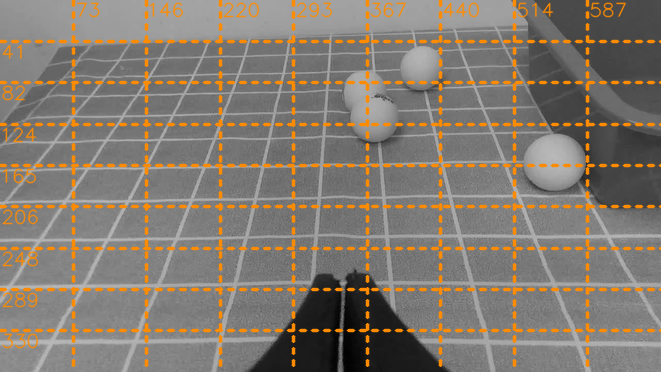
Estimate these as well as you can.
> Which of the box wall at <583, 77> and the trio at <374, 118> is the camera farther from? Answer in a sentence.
Comparing the box wall at <583, 77> with the trio at <374, 118>, the object at greater depth is the trio.
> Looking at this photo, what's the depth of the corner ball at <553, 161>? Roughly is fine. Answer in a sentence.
Measured from the camera, the corner ball at <553, 161> is 34 cm away.
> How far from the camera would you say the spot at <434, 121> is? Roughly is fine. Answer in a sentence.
The depth of the spot at <434, 121> is 42 cm.
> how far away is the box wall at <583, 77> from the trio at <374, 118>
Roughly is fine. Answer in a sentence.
A straight line from the trio at <374, 118> to the box wall at <583, 77> would be 15 cm long.
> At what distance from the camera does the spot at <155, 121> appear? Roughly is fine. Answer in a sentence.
Looking through the camera, the spot at <155, 121> is about 43 cm away.
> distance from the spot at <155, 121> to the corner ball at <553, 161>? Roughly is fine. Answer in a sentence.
In the real scene, the spot at <155, 121> and the corner ball at <553, 161> are separated by 34 cm, point to point.
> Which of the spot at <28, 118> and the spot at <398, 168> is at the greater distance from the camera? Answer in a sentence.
For the spot at <28, 118> versus the spot at <398, 168>, the deeper object is the spot at <28, 118>.
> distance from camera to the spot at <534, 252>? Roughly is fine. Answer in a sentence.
The distance from the camera to the spot at <534, 252> is 31 cm.
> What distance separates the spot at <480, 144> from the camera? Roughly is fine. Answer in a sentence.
From the lens, the spot at <480, 144> is about 40 cm away.
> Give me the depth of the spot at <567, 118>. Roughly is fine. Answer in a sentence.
The distance between the lens and the spot at <567, 118> is 37 cm.
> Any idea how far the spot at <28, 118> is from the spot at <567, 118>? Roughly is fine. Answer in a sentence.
A string stretched from the spot at <28, 118> to the spot at <567, 118> would measure 47 cm.
